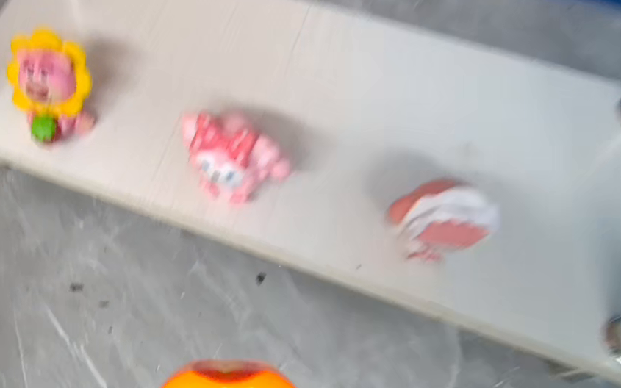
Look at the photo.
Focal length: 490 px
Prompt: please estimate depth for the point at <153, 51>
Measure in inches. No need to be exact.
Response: approx. 15 in

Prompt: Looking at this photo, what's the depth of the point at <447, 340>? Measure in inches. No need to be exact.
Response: approx. 15 in

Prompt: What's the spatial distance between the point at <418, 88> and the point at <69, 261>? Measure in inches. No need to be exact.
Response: approx. 11 in

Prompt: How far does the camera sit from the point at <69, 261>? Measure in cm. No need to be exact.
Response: approx. 36 cm

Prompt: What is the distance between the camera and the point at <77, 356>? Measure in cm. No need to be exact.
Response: approx. 33 cm

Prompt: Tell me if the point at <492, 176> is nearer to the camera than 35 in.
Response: yes

